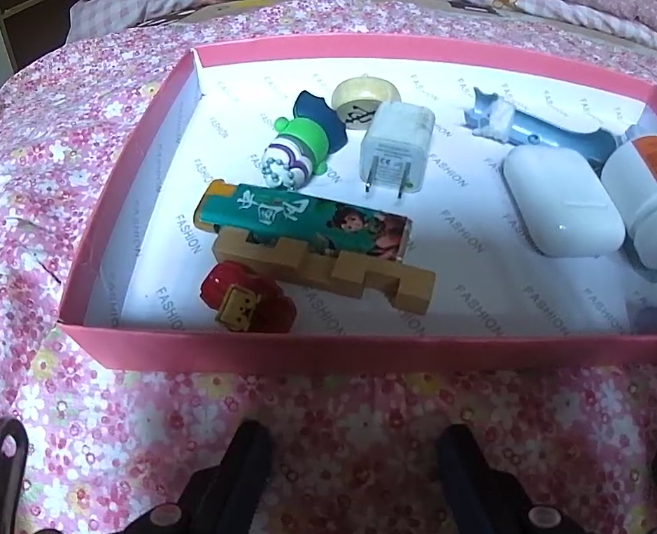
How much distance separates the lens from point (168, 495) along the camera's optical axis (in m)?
0.109

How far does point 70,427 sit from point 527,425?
0.497ft

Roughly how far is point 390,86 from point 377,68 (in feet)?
0.171

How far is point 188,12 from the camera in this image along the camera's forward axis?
0.577 meters

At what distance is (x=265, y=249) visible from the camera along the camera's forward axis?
14.3 cm

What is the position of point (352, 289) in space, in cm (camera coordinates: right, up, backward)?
(0.8, -0.7, -13.9)

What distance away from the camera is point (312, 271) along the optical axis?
0.141m

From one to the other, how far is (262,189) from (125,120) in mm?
130

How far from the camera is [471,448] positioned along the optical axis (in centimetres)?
9.6

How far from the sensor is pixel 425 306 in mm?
134

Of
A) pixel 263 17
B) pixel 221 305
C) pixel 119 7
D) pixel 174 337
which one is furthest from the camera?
pixel 119 7

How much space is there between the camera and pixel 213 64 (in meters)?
0.213

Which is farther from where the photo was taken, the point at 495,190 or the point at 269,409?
the point at 495,190

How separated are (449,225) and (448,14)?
393 millimetres

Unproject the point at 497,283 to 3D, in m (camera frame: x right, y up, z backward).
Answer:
(0.060, -0.005, -0.146)

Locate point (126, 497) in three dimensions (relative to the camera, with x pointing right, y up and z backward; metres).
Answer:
(-0.064, -0.069, -0.108)

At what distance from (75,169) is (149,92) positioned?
0.235 feet

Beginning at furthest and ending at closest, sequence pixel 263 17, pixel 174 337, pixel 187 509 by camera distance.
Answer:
pixel 263 17
pixel 174 337
pixel 187 509

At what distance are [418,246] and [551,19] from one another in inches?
28.12

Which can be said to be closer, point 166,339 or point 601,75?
point 166,339

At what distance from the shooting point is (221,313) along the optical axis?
0.128 metres

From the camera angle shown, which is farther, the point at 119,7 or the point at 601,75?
the point at 119,7

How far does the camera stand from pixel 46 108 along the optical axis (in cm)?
29.7
